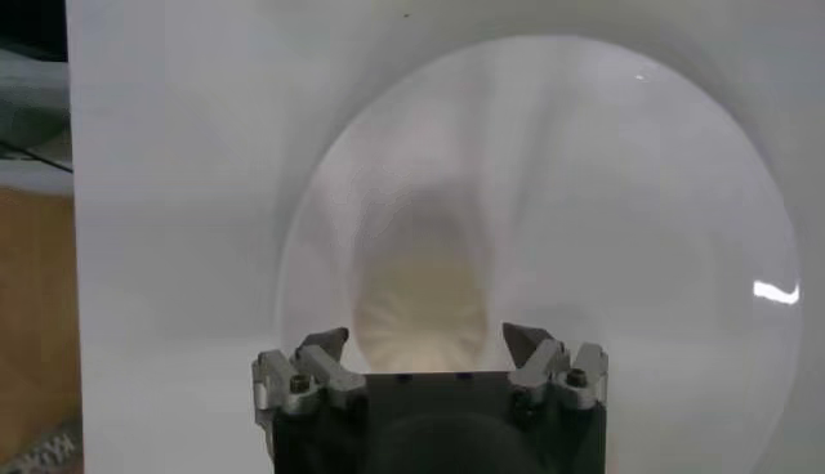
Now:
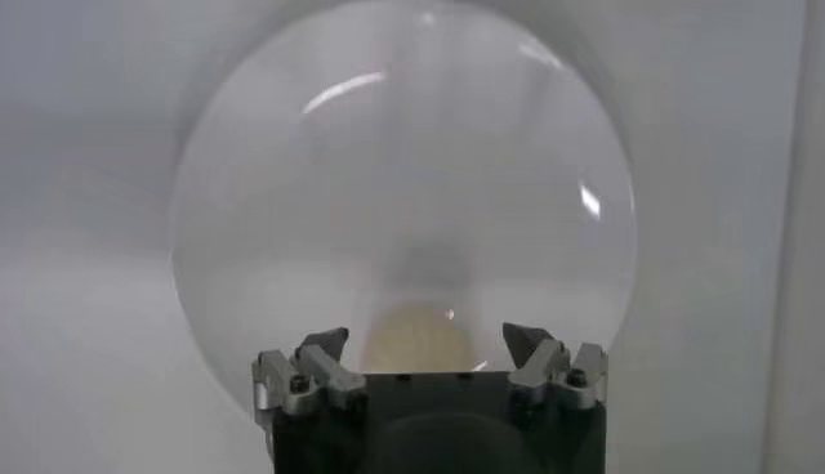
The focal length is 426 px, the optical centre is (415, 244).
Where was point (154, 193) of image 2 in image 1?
[254, 260]
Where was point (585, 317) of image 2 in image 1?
[737, 387]
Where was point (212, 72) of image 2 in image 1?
[314, 129]
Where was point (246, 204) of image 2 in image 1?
[353, 269]
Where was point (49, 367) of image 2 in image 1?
[145, 450]
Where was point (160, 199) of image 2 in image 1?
[260, 265]
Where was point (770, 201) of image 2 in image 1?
out of view
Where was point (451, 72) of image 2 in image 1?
[574, 116]
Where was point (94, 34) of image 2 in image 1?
[197, 96]
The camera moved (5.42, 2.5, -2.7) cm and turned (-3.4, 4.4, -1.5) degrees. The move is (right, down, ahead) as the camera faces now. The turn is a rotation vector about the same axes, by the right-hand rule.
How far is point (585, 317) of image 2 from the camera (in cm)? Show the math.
Match in image 1: (737, 387)
Lens distortion: small
With the camera's turn undone = (737, 387) rotated by (3.4, -4.4, 1.5) degrees = (680, 360)
Disparity in x = 680 - 585 = 95 px
Pixels from centre = 680 - 415 = 265 px
Depth = (focal length * move right - pixels from centre * move ahead) / disparity = (426 * 5.42 - 265 * (-2.7)) / 95 = (2308.92 - (-715.5)) / 95 = 3024.42 / 95 = 31.8 cm
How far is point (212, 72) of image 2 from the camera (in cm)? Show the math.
Match in image 1: (314, 129)
Lens distortion: small
With the camera's turn undone = (314, 129) rotated by (3.4, -4.4, 1.5) degrees = (280, 95)
Disparity in x = 280 - 212 = 68 px
Pixels from centre = 280 - 415 = -135 px
Depth = (focal length * move right - pixels from centre * move ahead) / disparity = (426 * 5.42 - (-135) * (-2.7)) / 68 = (2308.92 - 364.5) / 68 = 1944.42 / 68 = 28.6 cm
